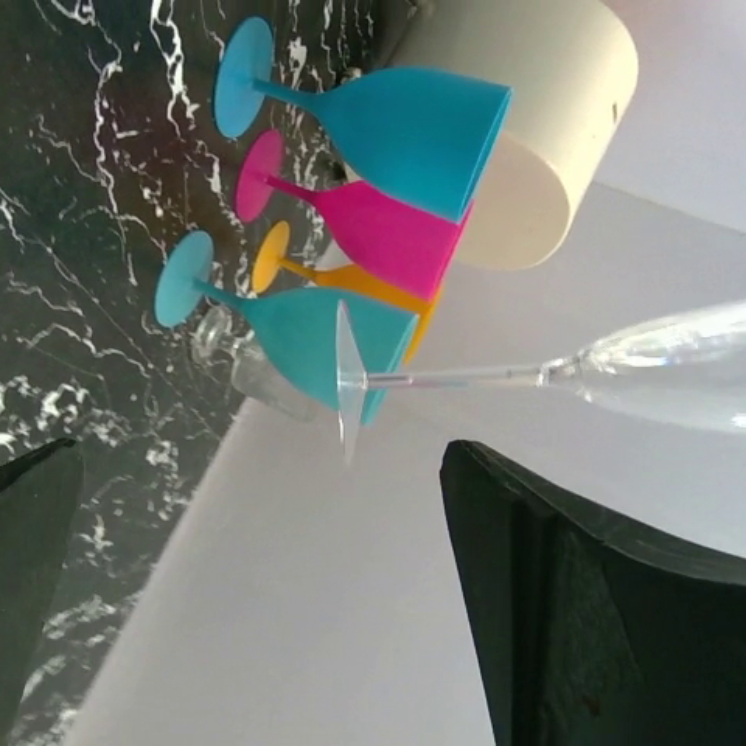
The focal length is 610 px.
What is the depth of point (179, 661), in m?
0.708
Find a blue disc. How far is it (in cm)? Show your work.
Position in the image: (188, 264)
Edges: (167, 327), (199, 231)
Apparent span = sqrt((199 - 167)^2 + (327 - 231)^2) = 101 px
Actual span: about 7.4 cm
Distance from the camera = focal length * actual span / apparent span = 610 * 7.4 / 101 = 44.7 cm
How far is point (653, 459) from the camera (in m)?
0.736
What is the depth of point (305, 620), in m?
0.713
